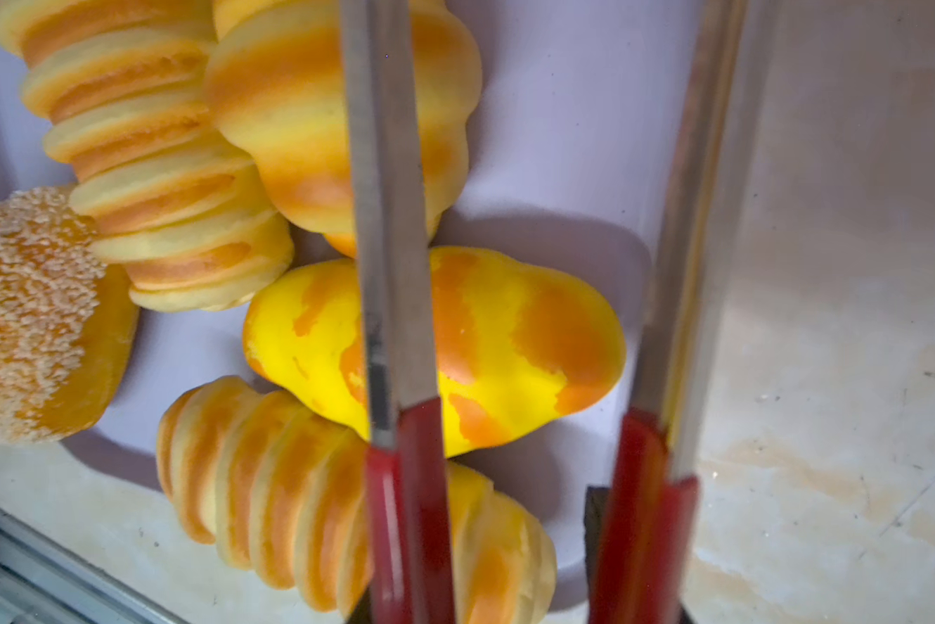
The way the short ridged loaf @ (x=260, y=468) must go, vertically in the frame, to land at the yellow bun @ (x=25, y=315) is up.
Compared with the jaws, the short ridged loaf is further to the left in the image.
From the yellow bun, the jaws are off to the right as seen in the photo.
